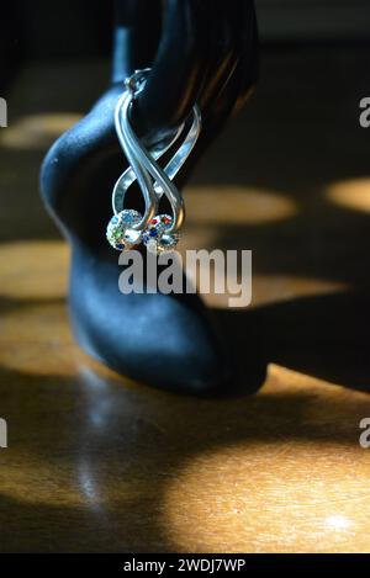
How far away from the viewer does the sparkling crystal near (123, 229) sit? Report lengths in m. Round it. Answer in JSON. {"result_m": 0.43}
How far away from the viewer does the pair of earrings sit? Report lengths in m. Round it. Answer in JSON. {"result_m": 0.43}
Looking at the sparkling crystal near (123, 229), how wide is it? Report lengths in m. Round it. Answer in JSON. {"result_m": 0.01}
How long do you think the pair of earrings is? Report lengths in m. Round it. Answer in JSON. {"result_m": 0.05}
